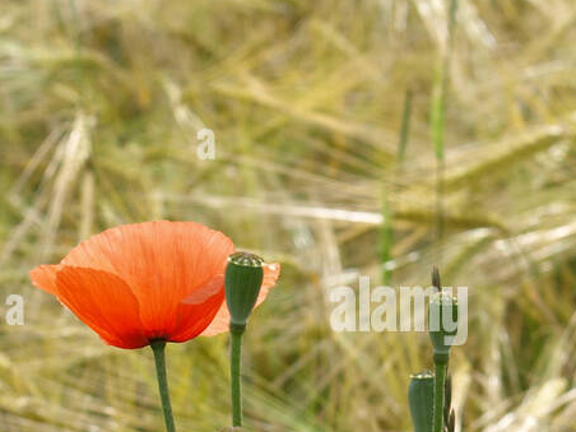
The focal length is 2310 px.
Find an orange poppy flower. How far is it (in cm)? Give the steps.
Pixel: (148, 282)
Edge pixels: (32, 279), (277, 279)
Size in the image = 277 - 32 = 245 px
Real size ≈ 5.6 cm
Depth = focal length · real size / size in the image = 2310 · 5.6 / 245 = 52.8 cm
